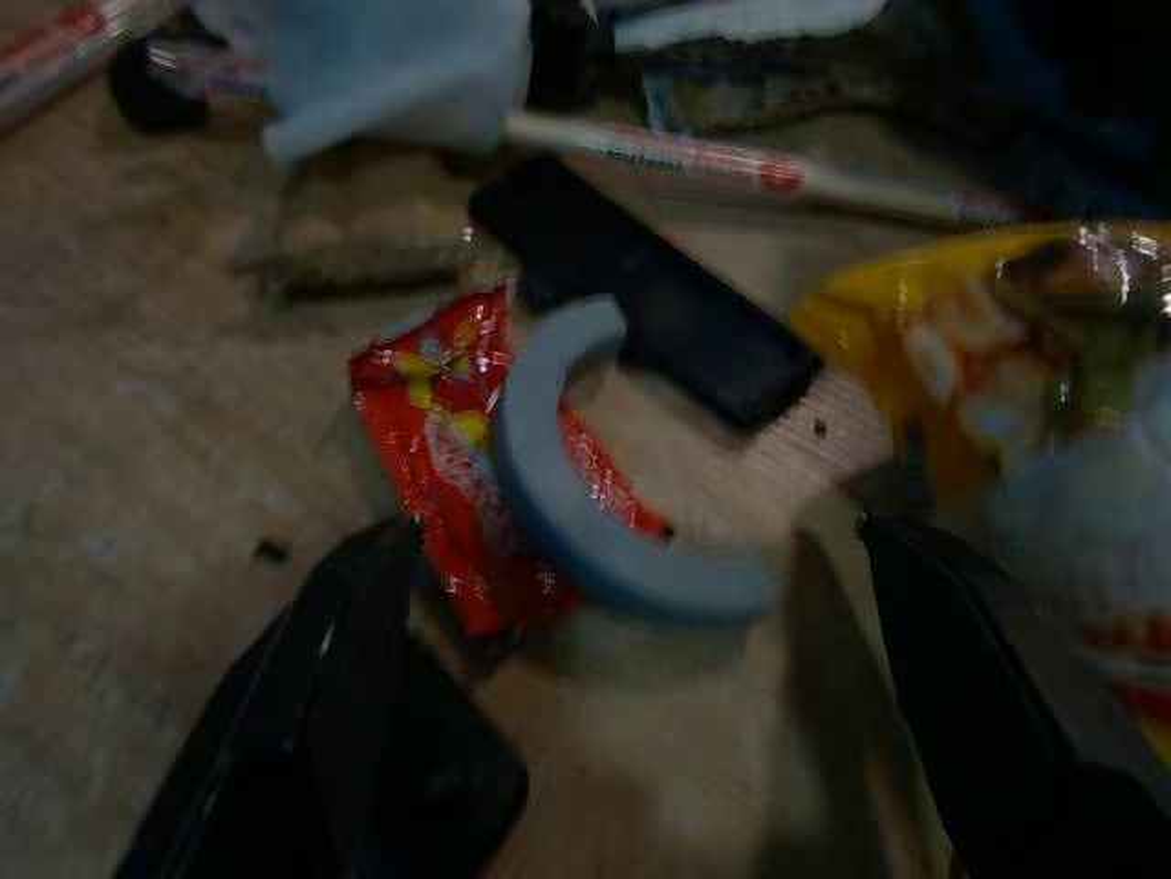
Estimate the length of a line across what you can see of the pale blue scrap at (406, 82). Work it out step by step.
Actual size ≈ 7.1 cm
Edges: (257, 82), (529, 82)
Size in the image = 529 − 257 = 272 px
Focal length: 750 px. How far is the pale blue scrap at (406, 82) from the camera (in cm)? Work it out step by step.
Depth = focal length × actual size / size in the image = 750 × 7.1 / 272 = 19.6 cm
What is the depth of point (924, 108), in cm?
24.4
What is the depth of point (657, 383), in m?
0.176
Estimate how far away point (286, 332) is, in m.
0.177
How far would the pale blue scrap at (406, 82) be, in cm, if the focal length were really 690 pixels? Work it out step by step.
Depth = focal length × actual size / size in the image = 690 × 7.1 / 272 = 18.0 cm
